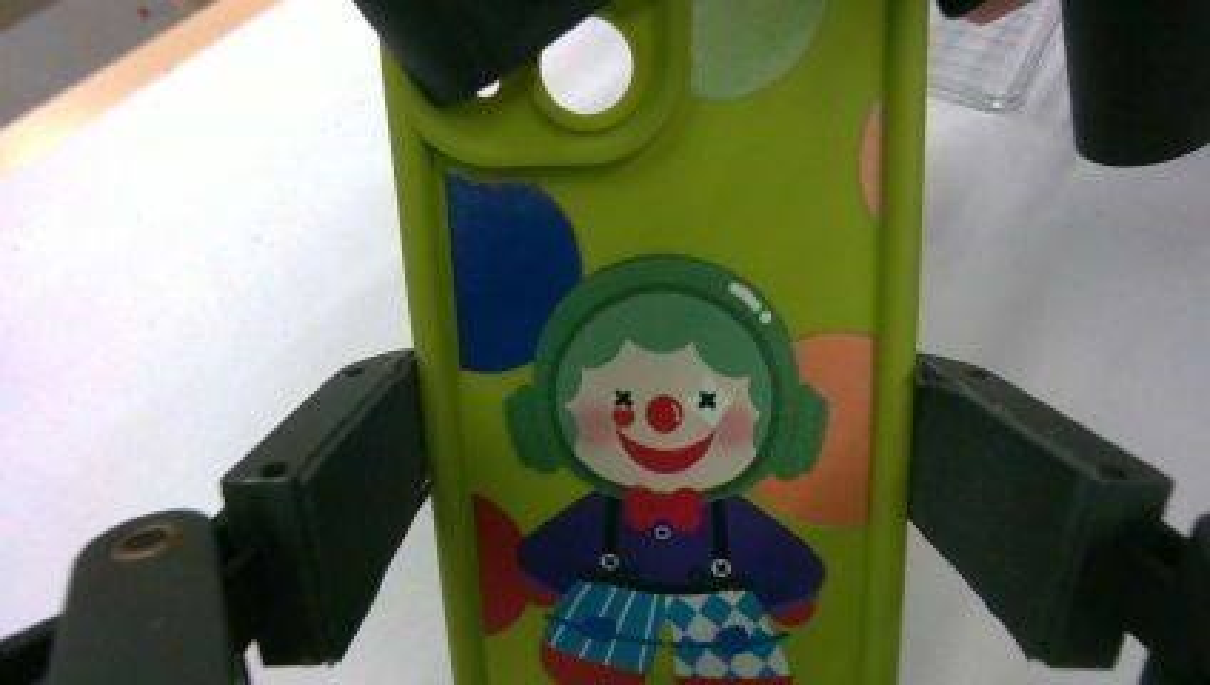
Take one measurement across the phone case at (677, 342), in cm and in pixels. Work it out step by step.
Actual size ~ 7.1 cm
Opposite edges: (415, 342), (914, 342)
Size in pixels = 914 - 415 = 499 px
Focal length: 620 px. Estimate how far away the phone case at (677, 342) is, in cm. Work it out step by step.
Depth = focal length * actual size / size in pixels = 620 * 7.1 / 499 = 8.8 cm
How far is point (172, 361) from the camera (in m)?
0.219
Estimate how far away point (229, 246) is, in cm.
24.7
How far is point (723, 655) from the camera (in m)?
0.092
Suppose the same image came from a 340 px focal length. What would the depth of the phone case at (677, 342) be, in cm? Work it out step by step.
Depth = focal length * actual size / size in pixels = 340 * 7.1 / 499 = 4.8 cm
